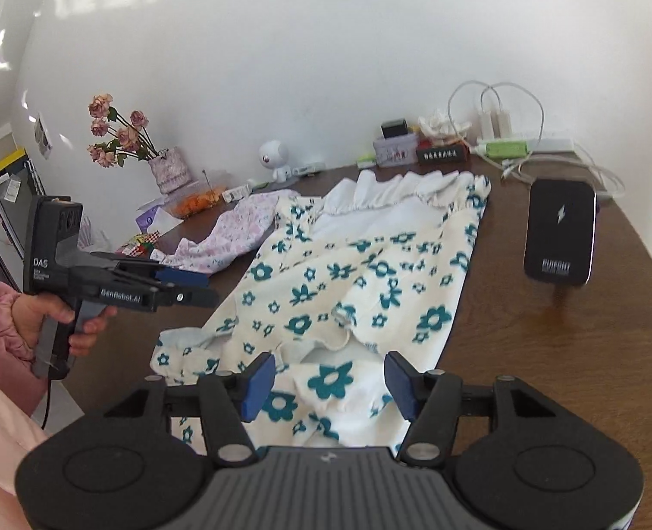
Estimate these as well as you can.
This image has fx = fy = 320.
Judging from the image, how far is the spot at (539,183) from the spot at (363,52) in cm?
60.4
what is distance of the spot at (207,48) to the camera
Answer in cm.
78.2
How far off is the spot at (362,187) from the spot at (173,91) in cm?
86.4
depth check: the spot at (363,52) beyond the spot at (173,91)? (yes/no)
No.
